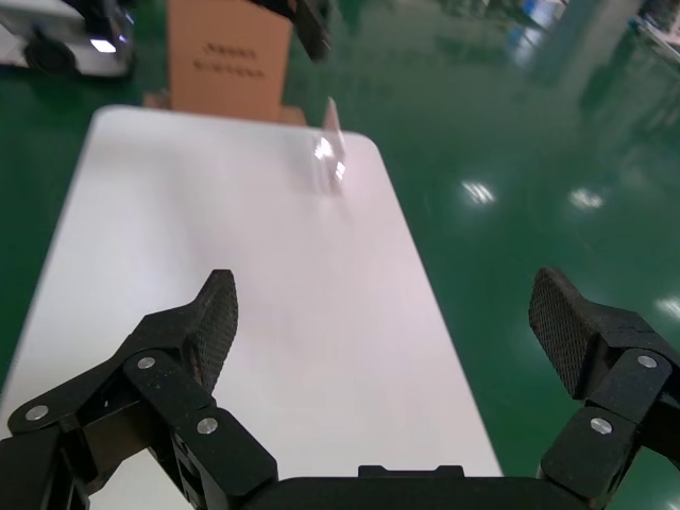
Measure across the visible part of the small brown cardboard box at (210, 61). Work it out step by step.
Real size ~ 37.3 cm
Opposite edges: (168, 61), (287, 61)
Apparent size = 287 - 168 = 119 px
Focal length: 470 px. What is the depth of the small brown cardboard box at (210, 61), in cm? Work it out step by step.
Depth = focal length * real size / apparent size = 470 * 37.3 / 119 = 147.3 cm
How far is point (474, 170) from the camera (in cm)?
205.7
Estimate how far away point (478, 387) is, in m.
1.322
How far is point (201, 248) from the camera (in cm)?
72.4
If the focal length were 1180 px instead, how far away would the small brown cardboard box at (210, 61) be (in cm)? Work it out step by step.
Depth = focal length * real size / apparent size = 1180 * 37.3 / 119 = 369.9 cm
